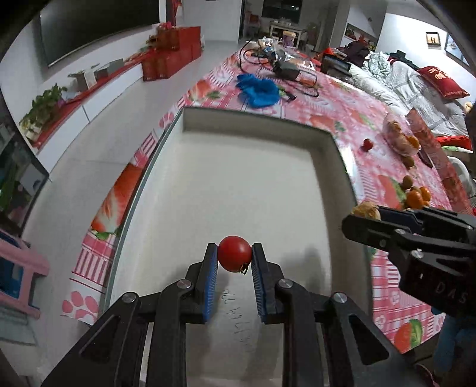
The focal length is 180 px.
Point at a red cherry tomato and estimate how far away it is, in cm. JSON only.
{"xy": [233, 253], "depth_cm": 10.9}
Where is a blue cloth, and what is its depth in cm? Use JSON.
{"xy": [261, 93], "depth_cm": 31.0}
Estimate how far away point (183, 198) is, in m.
0.18
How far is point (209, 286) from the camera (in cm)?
8.0
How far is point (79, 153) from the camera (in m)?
0.93
